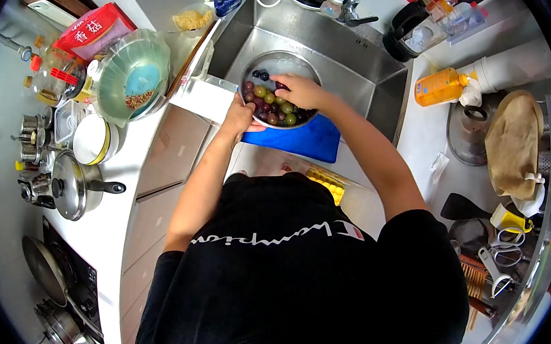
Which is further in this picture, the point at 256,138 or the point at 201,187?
the point at 256,138

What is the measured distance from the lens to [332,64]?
2.439ft

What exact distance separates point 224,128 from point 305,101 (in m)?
0.161

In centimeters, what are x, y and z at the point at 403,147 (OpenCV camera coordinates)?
(41.9, -7.4, 56.7)

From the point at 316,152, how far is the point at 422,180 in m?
0.438

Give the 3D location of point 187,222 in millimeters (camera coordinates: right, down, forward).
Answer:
(-138, 81, 295)

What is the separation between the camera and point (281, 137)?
0.507m

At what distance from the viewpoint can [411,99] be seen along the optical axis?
0.558 meters

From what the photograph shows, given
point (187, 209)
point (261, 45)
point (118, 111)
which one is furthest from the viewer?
point (261, 45)

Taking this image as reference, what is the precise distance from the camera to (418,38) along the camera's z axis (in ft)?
1.267

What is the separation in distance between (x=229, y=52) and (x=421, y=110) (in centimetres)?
71.3

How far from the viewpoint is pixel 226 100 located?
496 millimetres

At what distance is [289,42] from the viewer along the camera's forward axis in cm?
70.6

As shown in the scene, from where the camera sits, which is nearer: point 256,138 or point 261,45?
point 256,138

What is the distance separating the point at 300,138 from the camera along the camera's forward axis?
50.9 centimetres

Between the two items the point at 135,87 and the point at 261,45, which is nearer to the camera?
the point at 135,87

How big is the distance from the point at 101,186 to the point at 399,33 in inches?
37.07

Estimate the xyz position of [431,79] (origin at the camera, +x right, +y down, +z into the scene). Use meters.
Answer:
(0.514, -0.290, 0.469)

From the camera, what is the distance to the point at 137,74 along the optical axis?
0.422 m

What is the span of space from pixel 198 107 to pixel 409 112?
26.07 inches

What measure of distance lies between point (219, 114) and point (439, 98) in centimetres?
70.1

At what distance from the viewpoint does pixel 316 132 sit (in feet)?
1.677

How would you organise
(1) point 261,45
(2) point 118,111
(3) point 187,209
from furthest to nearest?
(1) point 261,45
(2) point 118,111
(3) point 187,209
